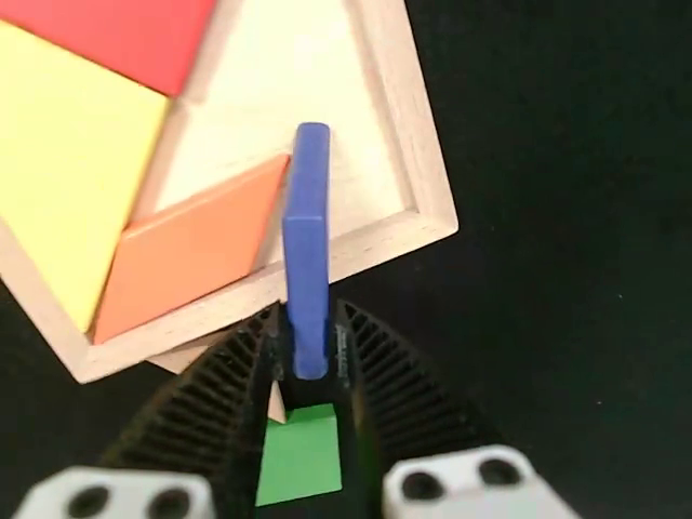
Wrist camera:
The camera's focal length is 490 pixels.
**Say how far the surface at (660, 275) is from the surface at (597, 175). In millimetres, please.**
50

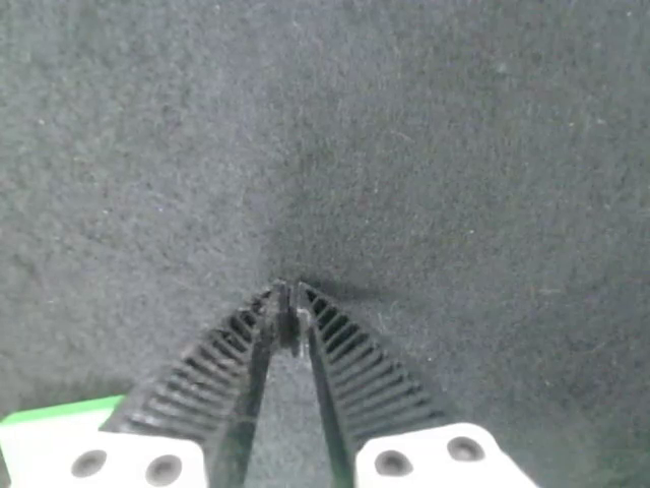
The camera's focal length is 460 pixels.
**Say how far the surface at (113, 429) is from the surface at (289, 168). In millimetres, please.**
76

